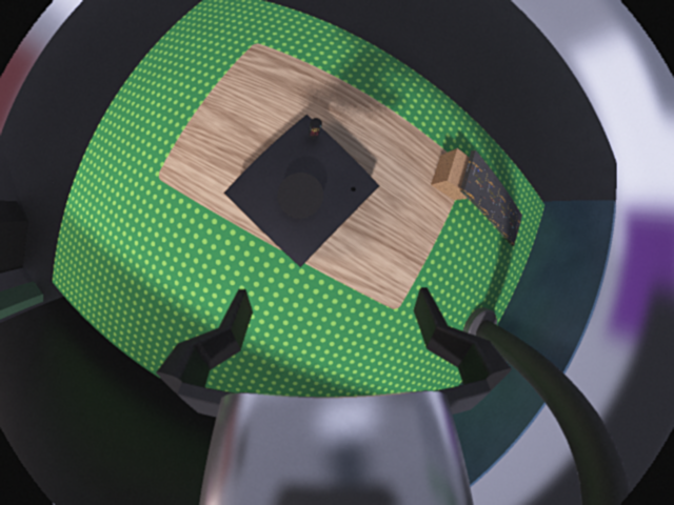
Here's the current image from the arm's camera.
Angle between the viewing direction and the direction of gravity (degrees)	12
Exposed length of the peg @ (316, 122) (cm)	3.6
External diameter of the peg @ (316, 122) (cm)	1.4
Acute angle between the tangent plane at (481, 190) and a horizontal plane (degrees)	15
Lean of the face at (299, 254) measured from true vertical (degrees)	90
